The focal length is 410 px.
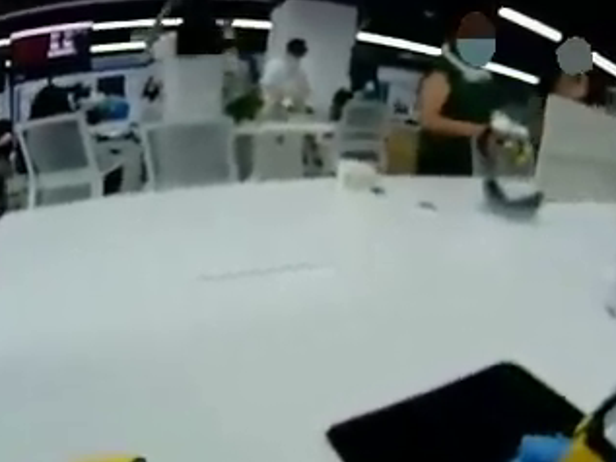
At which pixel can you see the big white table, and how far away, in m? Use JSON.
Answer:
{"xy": [212, 330], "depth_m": 0.452}

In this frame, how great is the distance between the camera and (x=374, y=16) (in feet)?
16.82

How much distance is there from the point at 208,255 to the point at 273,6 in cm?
533.7

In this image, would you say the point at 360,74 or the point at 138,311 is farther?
the point at 360,74

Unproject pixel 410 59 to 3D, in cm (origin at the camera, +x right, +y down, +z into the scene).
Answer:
(136.4, -246.6, 536.0)

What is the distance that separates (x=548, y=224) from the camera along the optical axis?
97.2cm

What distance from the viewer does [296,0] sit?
16.401ft

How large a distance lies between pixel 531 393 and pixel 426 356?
12.0 cm

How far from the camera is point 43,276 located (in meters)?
0.57

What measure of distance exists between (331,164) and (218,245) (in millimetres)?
2497

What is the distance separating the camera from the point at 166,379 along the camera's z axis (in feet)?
1.19

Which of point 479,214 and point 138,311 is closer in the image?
point 138,311

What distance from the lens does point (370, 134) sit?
3.22 m

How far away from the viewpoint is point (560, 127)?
1157 millimetres

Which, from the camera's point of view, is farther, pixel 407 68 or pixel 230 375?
pixel 407 68

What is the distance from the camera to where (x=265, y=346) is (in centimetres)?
42.7

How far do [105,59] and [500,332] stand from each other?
19.407 feet

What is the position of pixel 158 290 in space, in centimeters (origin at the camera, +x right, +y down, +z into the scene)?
(-20.9, 7.6, 54.3)
